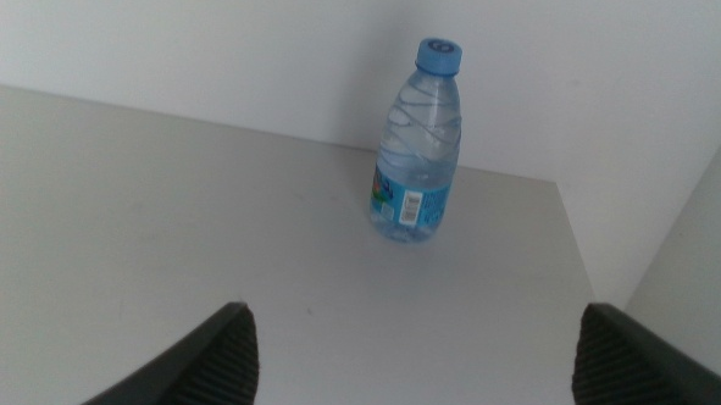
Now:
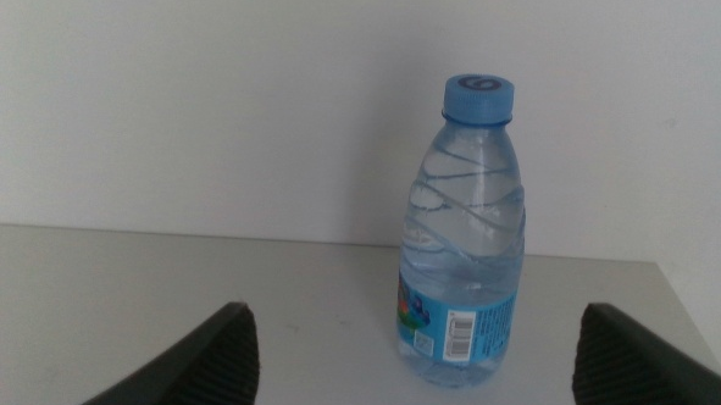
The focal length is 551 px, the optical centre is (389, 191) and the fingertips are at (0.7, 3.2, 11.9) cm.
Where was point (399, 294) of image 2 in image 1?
[374, 179]
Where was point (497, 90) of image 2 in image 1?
[451, 53]
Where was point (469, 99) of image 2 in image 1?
[432, 56]
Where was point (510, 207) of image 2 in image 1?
[451, 129]
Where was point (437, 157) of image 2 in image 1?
[409, 90]
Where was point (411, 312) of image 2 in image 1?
[381, 190]
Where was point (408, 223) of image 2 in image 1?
[385, 133]
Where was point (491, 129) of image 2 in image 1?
[444, 77]
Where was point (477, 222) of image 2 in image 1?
[429, 136]
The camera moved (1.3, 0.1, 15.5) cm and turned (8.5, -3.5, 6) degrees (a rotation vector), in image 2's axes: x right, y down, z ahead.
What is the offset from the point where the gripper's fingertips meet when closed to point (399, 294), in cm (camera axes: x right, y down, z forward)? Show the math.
Same point in image 1: (374, 179)
Lens distortion: small
Without the rotation = (374, 179) rotated by (-8.5, 3.5, -6) degrees = (411, 261)
Disparity in y = 261 - 294 = -33 px
Pixels from centre = 261 - 191 = 70 px
Depth = (focal length * move down - pixels from centre * move ahead) / disparity = (551 * 0.1 - 70 * 15.5) / (-33) = (55.1 - 1085) / (-33) = -1029.9 / (-33) = 31.2 cm
Right of the camera = (x - centre x) * depth / focal length = (399 - 389) * 31.2 / 551 = 0.6 cm
Down from the camera = (y - centre y) * depth / focal length = (294 - 191) * 31.2 / 551 = 5.8 cm
Offset = (right, down, depth) - fingertips = (0.6, 5.8, 31.2) - (0.7, 3.2, 11.9) = (-0.1, 2.6, 19.3) cm
Would the fingertips close on that exact spot? no
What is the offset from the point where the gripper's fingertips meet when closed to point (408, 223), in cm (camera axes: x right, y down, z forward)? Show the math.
Same point in image 1: (385, 133)
Lens distortion: small
Without the rotation = (385, 133) rotated by (-8.5, 3.5, -6) degrees = (417, 214)
Disparity in x = 417 - 408 = 9 px, too small to triangulate
Depth ~ 29.3 cm
Right of the camera = (x - centre x) * depth / focal length = (408 - 389) * 29.3 / 551 = 1.0 cm
Down from the camera = (y - centre y) * depth / focal length = (223 - 191) * 29.3 / 551 = 1.7 cm
Offset = (right, down, depth) - fingertips = (1.0, 1.7, 29.3) - (0.7, 3.2, 11.9) = (0.3, -1.5, 17.4) cm
Would the fingertips close on that exact spot? no
